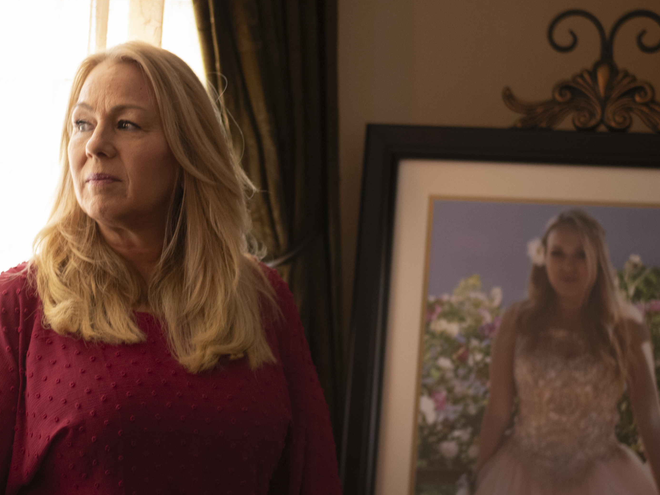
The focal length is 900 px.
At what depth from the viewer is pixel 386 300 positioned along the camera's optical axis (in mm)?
1861

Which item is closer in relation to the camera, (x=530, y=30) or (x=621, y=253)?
(x=621, y=253)

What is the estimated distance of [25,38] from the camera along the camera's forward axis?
1.79m

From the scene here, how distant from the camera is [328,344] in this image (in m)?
1.99

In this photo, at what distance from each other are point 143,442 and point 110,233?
0.37 metres

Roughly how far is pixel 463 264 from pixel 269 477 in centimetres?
64

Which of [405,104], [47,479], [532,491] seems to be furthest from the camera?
[405,104]

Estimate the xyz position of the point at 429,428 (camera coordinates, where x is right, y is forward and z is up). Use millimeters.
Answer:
(196, 1809, -361)

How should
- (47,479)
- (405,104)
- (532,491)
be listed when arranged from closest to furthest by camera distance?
(47,479) → (532,491) → (405,104)

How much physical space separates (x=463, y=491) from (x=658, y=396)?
416 millimetres

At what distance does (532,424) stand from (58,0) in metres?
1.26

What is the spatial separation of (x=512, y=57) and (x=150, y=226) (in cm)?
121

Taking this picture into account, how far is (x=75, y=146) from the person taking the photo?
144 centimetres

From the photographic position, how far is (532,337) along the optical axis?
5.94 feet

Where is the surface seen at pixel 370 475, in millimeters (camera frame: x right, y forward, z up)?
(79, 1791, -454)

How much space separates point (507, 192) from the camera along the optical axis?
188cm

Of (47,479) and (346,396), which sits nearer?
(47,479)

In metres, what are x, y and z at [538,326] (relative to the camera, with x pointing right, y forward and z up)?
(0.41, 1.81, -0.16)

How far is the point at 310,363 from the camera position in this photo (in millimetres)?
1602

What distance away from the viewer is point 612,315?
1817 millimetres

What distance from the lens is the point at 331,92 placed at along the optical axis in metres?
2.06

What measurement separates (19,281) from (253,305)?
381mm

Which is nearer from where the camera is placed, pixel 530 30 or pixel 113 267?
pixel 113 267
